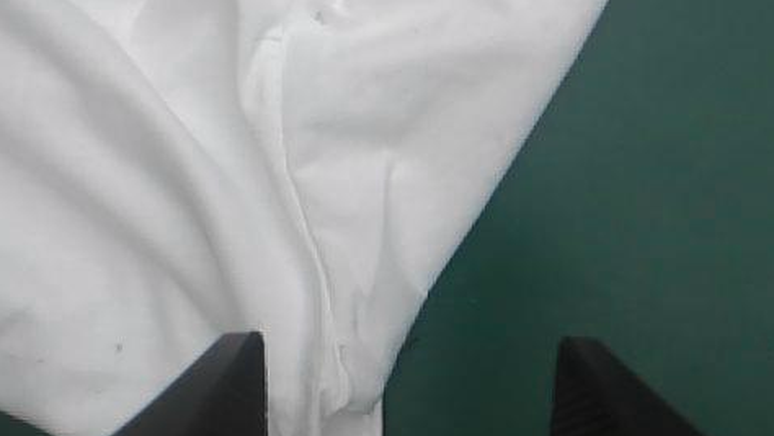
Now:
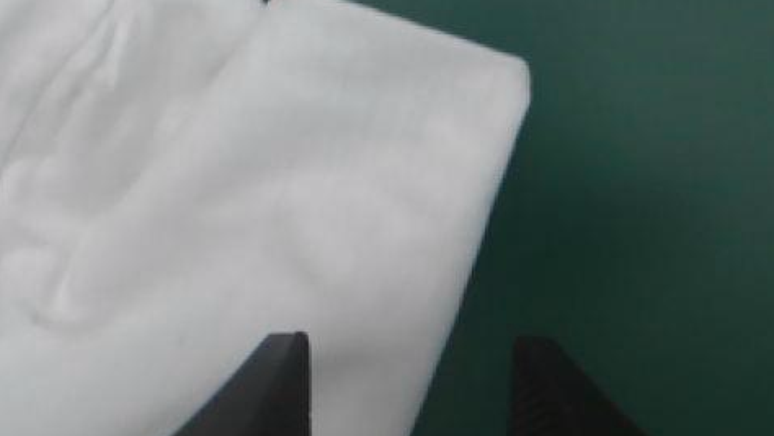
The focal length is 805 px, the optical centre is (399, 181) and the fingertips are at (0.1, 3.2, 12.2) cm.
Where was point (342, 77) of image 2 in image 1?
out of view
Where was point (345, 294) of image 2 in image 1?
[519, 21]
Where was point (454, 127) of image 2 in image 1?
out of view
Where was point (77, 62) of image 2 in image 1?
out of view
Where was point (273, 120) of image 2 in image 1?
out of view
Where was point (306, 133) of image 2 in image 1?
out of view
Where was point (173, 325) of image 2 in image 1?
[411, 27]
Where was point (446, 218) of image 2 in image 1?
out of view
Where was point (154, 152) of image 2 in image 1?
out of view
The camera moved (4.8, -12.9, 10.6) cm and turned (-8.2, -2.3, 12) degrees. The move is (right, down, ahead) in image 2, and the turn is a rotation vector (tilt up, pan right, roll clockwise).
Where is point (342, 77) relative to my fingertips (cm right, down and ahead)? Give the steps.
In image 1: out of view, so can't triangulate
Estimated depth ≈ 16.2 cm
Right of the camera = (x − centre x) × depth ÷ focal length = (342 − 399) × 16.2 ÷ 805 = -1.1 cm
Down from the camera = (y − centre y) × depth ÷ focal length = (77 − 181) × 16.2 ÷ 805 = -2.1 cm
From the fingertips = (right, down, depth) − fingertips = (-1.1, -2.1, 16.2) − (0.1, 3.2, 12.2) = (-1.2, -5.3, 4.0) cm
Between the fingers? no
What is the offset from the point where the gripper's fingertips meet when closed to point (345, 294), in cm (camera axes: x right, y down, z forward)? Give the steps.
In image 1: (519, 21)
Lens distortion: small
With the camera's turn undone = (519, 21) rotated by (8.2, 2.3, -12) degrees = (508, -130)
Shift in y = -130 − 294 = -424 px
Pixels from centre = -130 − 181 = -311 px
Depth = (focal length × move down − pixels from centre × move ahead) ÷ shift = (805 × (-12.9) − (-311) × 10.6) ÷ (-424) = (-10384.5 − (-3296.6)) ÷ (-424) = -7087.9 ÷ (-424) = 16.7 cm
Right of the camera = (x − centre x) × depth ÷ focal length = (345 − 399) × 16.7 ÷ 805 = -1.1 cm
Down from the camera = (y − centre y) × depth ÷ focal length = (294 − 181) × 16.7 ÷ 805 = 2.3 cm
From the fingertips = (right, down, depth) − fingertips = (-1.1, 2.3, 16.7) − (0.1, 3.2, 12.2) = (-1.2, -0.9, 4.5) cm
Between the fingers? no
